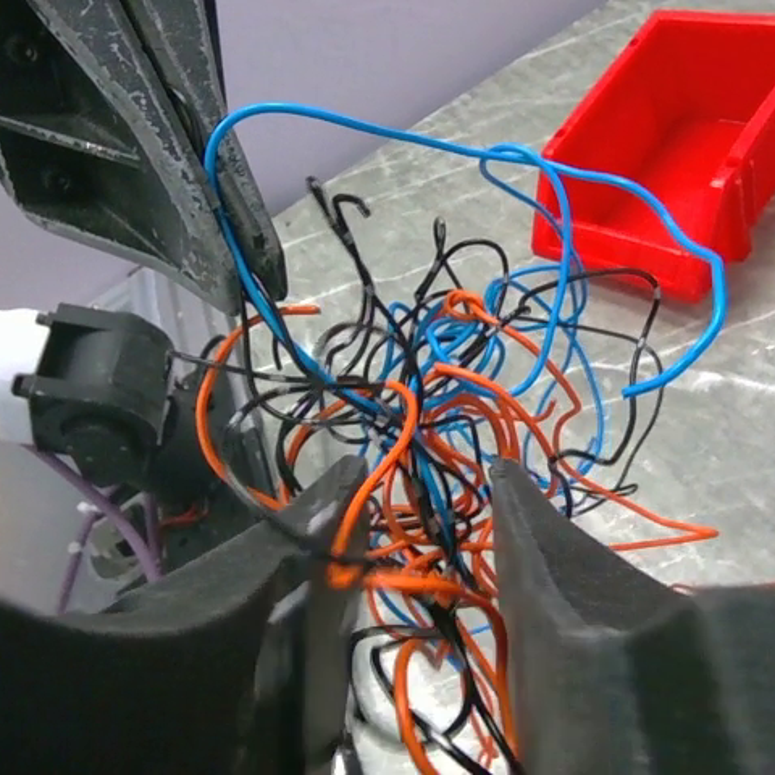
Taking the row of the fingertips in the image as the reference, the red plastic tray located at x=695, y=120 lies above it.
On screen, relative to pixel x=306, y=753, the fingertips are higher.
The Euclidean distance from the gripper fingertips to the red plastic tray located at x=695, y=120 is 44.9 centimetres.
